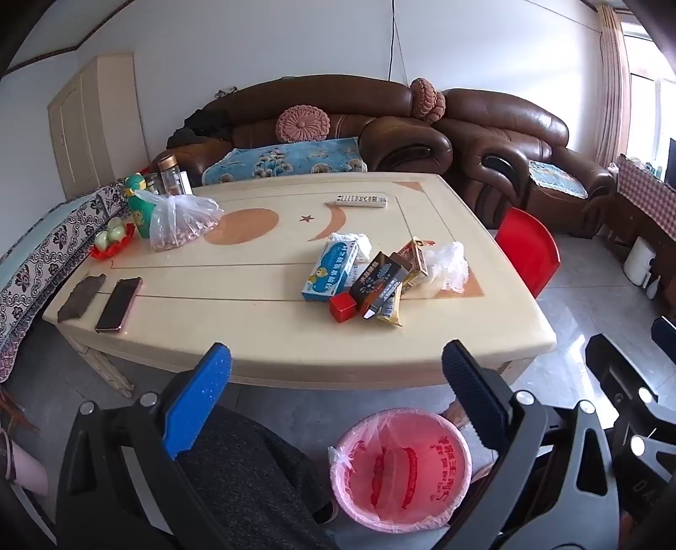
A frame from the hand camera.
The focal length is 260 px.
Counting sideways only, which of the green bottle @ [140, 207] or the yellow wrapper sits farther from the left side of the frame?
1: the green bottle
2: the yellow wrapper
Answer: 2
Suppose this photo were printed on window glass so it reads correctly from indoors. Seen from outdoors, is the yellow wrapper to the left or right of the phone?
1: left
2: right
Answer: 1
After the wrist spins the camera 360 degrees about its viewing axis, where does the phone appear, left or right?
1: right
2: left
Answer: 2
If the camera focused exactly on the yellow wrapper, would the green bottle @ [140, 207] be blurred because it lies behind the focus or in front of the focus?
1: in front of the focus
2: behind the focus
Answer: 2
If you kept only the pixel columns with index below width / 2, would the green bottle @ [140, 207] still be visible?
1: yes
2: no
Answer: 1
